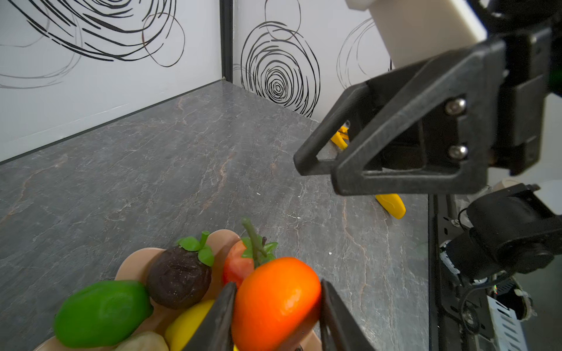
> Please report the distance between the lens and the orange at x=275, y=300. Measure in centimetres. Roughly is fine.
8 centimetres.
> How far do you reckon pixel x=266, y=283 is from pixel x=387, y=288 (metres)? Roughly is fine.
0.31 metres.
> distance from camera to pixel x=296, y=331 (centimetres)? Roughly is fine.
8 centimetres.
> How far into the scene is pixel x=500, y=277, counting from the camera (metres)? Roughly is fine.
0.32 metres.
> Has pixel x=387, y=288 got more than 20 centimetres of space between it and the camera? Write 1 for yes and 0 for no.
1
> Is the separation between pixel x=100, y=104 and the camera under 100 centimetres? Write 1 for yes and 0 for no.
1
